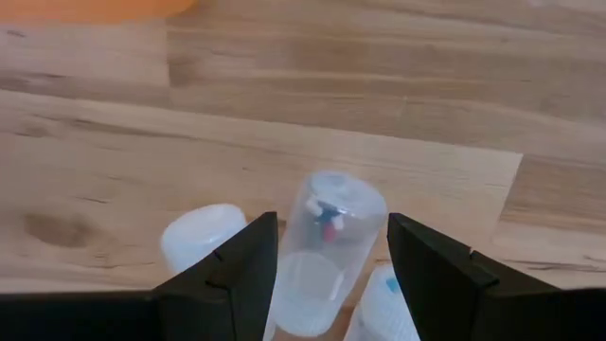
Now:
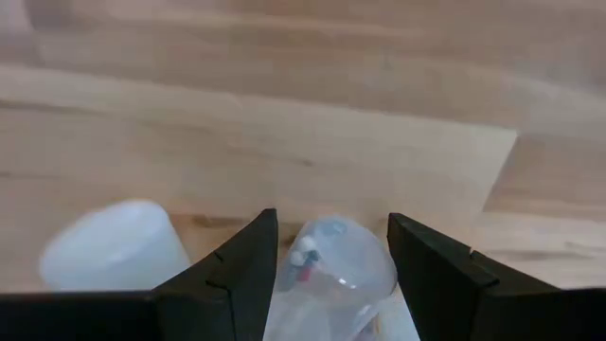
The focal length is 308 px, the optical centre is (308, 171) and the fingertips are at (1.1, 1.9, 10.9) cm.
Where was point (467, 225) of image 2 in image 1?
[485, 236]
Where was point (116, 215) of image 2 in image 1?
[208, 214]
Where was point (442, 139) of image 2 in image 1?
[459, 160]
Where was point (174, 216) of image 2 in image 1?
[249, 216]
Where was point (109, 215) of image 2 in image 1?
[203, 213]
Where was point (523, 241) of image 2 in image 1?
[541, 252]
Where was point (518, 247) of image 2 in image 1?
[537, 259]
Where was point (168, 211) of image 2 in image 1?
[244, 212]
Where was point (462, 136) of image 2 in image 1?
[475, 157]
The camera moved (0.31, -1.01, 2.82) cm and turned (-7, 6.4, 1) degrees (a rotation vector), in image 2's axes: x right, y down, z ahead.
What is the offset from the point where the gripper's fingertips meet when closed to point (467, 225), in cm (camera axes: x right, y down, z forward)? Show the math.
Match in image 1: (485, 236)
Lens distortion: small
Without the rotation = (485, 236) rotated by (7, -6.4, -1) degrees = (440, 192)
Disparity in y = 192 - 225 = -33 px
Pixels from centre = 192 - 171 = 21 px
Depth = (focal length · move down - pixels from centre · move ahead) / disparity = (308 · (-1.01) - 21 · 2.82) / (-33) = (-311.08 - 59.22) / (-33) = -370.3 / (-33) = 11.2 cm
Right of the camera = (x - centre x) · depth / focal length = (467 - 308) · 11.2 / 308 = 5.8 cm
Down from the camera = (y - centre y) · depth / focal length = (225 - 171) · 11.2 / 308 = 2.0 cm
From the fingertips = (right, down, depth) - fingertips = (5.8, 2.0, 11.2) - (1.1, 1.9, 10.9) = (4.7, 0.1, 0.3) cm
Would closing now pinch that exact spot? maybe
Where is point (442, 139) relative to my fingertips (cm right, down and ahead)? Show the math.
Match in image 1: (459, 160)
Lens distortion: small
Without the rotation = (459, 160) rotated by (7, -6.4, -1) degrees = (419, 121)
Disparity in x = 419 - 442 = -23 px
Pixels from centre = 419 - 308 = 111 px
Depth = (focal length · move right - pixels from centre · move ahead) / disparity = (308 · 0.31 - 111 · 2.82) / (-23) = (95.48 - 313.02) / (-23) = -217.54 / (-23) = 9.5 cm
Right of the camera = (x - centre x) · depth / focal length = (442 - 308) · 9.5 / 308 = 4.1 cm
Down from the camera = (y - centre y) · depth / focal length = (139 - 171) · 9.5 / 308 = -1.0 cm
From the fingertips = (right, down, depth) - fingertips = (4.1, -1.0, 9.5) - (1.1, 1.9, 10.9) = (3.0, -2.9, -1.4) cm
Would closing now pinch that exact spot? no
